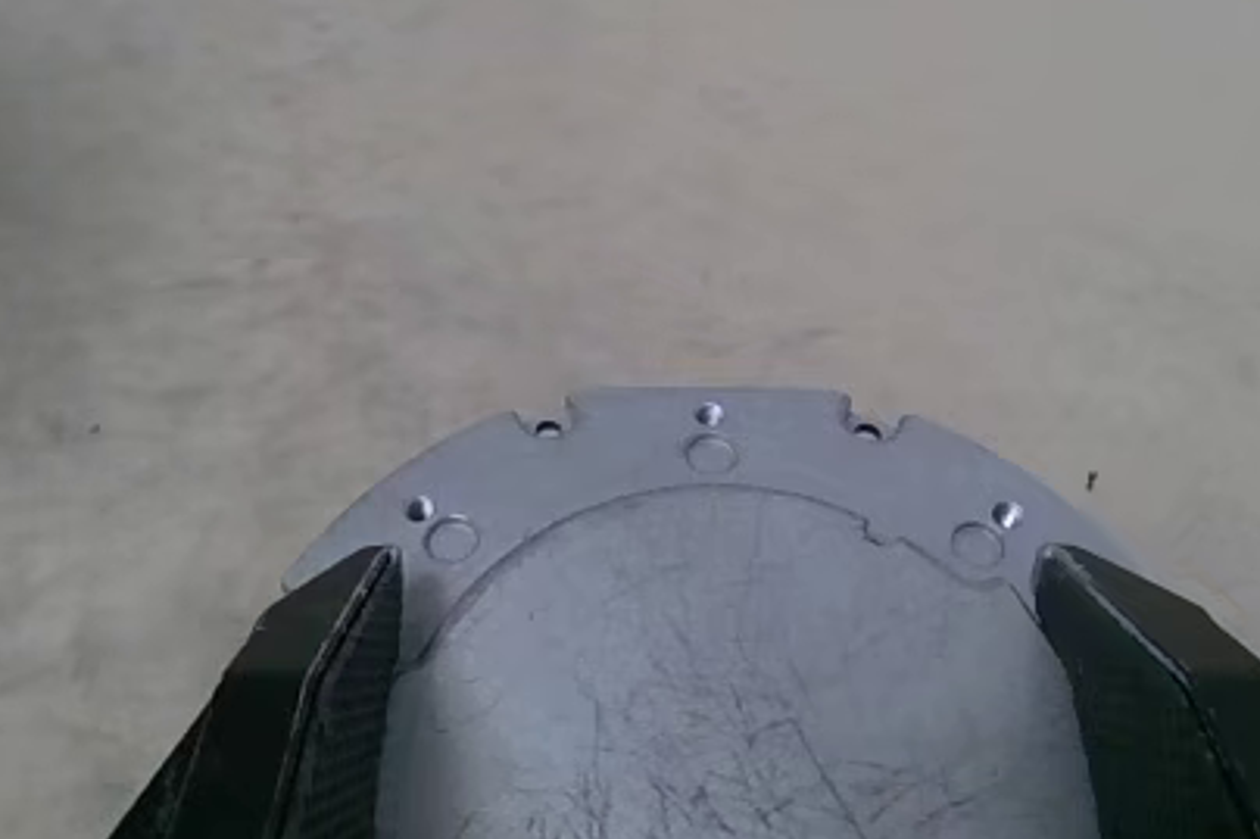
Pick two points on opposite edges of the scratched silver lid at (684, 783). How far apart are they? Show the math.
Real span ≈ 5.3 cm
Edges: (380, 803), (1081, 759)
Apparent span = √((1081 - 380)² + (803 - 759)²) = 702 px
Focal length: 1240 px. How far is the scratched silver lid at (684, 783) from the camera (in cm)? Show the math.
Depth = focal length × real span / apparent span = 1240 × 5.3 / 702 = 9.4 cm
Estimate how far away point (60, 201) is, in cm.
15.9
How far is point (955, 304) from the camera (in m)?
0.152
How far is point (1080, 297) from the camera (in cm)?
15.2
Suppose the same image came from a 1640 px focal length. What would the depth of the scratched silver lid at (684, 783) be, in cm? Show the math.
Depth = focal length × real span / apparent span = 1640 × 5.3 / 702 = 12.4 cm
